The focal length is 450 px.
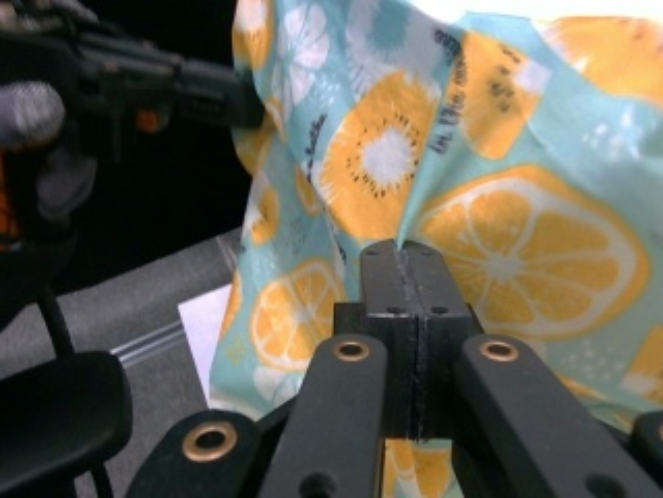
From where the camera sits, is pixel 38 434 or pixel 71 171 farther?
pixel 38 434

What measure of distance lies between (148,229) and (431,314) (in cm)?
133.4

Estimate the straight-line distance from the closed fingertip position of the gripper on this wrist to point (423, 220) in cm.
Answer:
2.0

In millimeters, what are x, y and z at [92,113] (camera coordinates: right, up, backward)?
(-109, 62, -211)

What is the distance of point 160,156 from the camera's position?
3.948 feet

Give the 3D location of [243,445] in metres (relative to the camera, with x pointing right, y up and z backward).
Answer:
(-0.011, -0.024, -0.056)

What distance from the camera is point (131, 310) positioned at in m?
1.378

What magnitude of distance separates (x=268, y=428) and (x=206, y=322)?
1.067ft

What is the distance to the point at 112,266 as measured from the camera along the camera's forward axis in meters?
1.320

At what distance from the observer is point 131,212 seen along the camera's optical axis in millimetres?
1256

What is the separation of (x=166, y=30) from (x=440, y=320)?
3.552 feet

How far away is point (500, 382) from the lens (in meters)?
0.061

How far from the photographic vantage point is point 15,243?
244 mm

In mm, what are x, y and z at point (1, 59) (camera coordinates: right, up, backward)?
(-136, 79, -193)

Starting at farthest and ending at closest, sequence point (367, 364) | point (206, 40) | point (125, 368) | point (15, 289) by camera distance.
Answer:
point (125, 368) → point (206, 40) → point (15, 289) → point (367, 364)

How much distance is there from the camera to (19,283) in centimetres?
25.9

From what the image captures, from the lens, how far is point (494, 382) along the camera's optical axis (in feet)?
0.201

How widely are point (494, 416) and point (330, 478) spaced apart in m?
0.024

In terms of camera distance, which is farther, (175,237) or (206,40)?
(175,237)

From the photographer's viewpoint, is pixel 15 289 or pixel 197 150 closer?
pixel 15 289

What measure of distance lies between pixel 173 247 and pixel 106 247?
174mm

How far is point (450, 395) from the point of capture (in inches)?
3.16

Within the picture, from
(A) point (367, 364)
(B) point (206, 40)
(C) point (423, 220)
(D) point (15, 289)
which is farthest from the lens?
(B) point (206, 40)

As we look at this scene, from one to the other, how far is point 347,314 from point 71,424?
0.258m

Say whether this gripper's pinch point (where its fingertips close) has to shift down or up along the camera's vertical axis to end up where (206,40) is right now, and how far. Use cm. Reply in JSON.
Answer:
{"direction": "up", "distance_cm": 47.0}

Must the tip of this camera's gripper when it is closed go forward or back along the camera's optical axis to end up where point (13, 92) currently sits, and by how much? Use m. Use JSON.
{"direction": "forward", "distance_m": 0.080}

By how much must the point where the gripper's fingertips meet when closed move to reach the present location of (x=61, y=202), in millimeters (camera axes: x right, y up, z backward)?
(-154, 30, -127)
